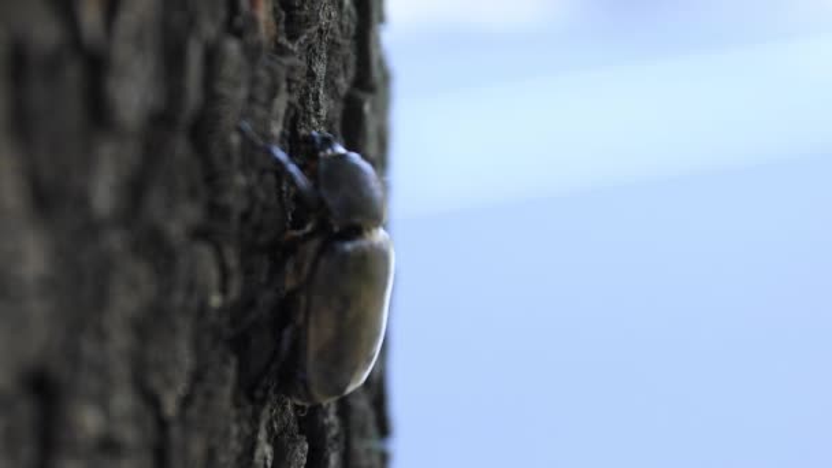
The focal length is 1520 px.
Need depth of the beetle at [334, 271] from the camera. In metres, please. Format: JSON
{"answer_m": 0.240}
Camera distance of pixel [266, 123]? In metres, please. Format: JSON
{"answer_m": 0.226}
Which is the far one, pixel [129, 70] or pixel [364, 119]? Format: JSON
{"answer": "pixel [364, 119]"}
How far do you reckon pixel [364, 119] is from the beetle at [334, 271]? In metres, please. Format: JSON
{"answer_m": 0.072}
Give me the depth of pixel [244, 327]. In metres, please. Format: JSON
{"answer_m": 0.226}
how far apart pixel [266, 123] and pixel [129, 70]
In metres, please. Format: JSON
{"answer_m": 0.040}
